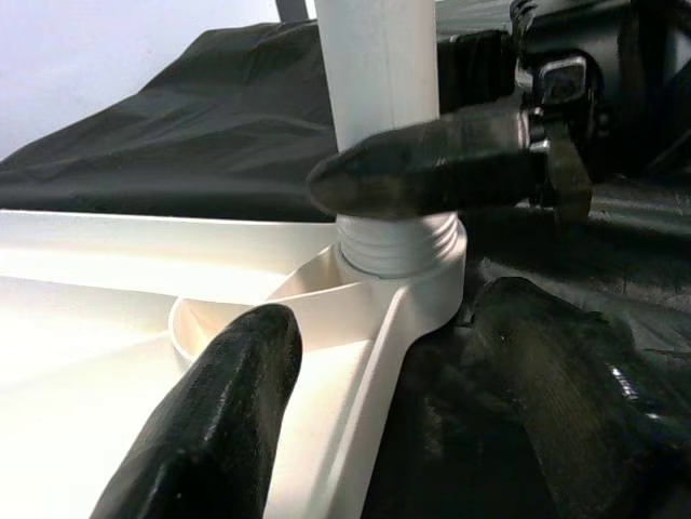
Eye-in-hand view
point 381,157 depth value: 5 inches
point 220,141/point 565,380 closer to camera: point 565,380
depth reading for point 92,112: 22 inches
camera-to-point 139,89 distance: 24 inches
